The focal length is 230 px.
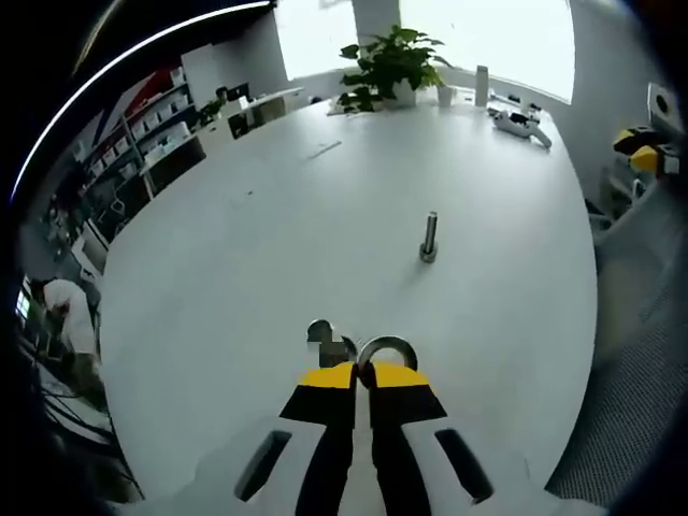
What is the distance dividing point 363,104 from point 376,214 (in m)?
0.557

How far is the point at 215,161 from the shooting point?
632 mm

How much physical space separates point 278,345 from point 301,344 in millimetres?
24

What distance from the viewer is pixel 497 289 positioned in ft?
0.675

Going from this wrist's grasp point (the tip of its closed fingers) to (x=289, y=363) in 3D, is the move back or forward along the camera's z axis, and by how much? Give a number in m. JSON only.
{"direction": "forward", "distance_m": 0.064}

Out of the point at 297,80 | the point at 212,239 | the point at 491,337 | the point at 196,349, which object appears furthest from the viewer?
the point at 297,80

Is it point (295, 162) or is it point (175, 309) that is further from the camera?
point (295, 162)

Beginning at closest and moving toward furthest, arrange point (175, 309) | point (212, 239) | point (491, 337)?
point (491, 337), point (175, 309), point (212, 239)

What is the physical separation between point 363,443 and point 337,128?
713 millimetres

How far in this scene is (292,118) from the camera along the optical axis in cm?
81.6

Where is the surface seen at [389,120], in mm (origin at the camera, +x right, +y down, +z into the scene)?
(97, -433, 598)

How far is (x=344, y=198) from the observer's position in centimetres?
33.8

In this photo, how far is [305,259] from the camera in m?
0.267

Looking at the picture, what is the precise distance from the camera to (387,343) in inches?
5.04

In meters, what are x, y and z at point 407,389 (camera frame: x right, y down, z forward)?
(0.019, 0.049, 0.077)

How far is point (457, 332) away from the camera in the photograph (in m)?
0.186

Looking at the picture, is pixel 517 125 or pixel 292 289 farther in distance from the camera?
pixel 517 125

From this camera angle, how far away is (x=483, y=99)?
0.763 metres

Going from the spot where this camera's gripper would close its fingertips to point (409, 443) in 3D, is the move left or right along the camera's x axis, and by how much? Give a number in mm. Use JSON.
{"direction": "right", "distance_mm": 17}

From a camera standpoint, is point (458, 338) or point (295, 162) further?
point (295, 162)

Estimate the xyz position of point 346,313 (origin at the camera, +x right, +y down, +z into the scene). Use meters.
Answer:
(-0.011, 0.049, 0.216)

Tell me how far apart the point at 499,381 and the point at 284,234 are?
12.05 inches

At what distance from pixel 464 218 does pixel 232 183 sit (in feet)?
1.618

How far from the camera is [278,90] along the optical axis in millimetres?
3236

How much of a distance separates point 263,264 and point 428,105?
879 millimetres

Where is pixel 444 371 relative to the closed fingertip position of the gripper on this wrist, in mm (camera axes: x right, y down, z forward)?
(75, 42, 42)

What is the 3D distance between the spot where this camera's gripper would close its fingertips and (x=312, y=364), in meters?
0.082
